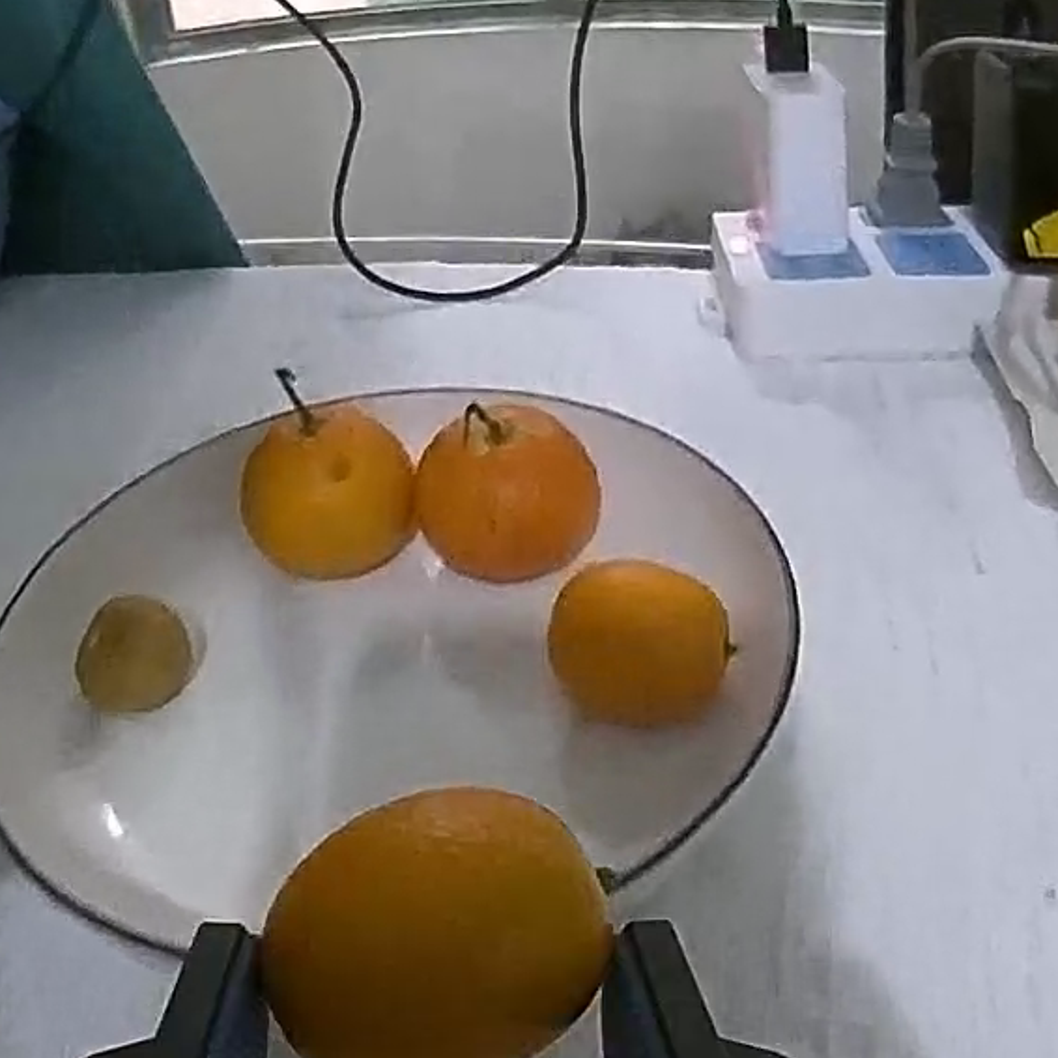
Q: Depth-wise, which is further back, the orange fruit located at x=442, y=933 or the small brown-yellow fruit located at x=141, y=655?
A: small brown-yellow fruit
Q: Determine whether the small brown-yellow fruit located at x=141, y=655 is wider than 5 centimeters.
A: No
